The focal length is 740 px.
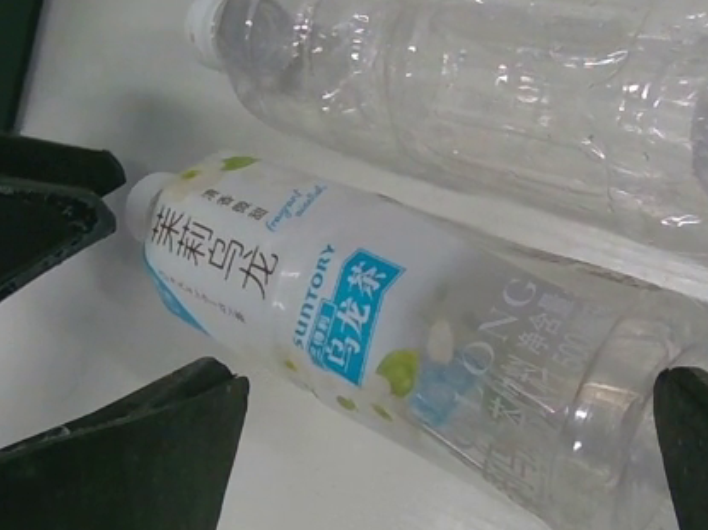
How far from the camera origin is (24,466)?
9.5cm

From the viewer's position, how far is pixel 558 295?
0.163m

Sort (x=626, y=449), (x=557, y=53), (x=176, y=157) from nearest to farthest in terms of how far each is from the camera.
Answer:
(x=626, y=449) < (x=557, y=53) < (x=176, y=157)

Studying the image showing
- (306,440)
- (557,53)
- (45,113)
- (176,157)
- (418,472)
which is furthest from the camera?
(45,113)

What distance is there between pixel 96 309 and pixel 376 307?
22.0 cm

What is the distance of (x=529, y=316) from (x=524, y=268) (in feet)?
0.052

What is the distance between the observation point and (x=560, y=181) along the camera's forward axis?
0.176 m

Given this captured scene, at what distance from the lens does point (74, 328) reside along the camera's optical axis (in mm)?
373

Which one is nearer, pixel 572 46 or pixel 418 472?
pixel 572 46

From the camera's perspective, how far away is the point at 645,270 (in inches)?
7.98

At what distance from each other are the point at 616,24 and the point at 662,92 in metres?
0.020

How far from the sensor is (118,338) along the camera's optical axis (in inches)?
13.77

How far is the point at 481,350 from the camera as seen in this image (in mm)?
163

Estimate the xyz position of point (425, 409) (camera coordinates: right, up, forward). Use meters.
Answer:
(0.017, -0.034, 0.172)

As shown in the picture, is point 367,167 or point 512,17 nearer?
point 512,17

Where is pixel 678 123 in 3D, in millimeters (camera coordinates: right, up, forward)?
(68, 30, 147)

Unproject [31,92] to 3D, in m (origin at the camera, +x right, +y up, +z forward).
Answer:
(-0.175, 0.094, 0.434)

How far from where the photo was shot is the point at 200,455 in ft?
0.430

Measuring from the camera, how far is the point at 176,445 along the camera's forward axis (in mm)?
121

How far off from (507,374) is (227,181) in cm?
11.7

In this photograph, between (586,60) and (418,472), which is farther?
(418,472)

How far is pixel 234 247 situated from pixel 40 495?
13.7 cm
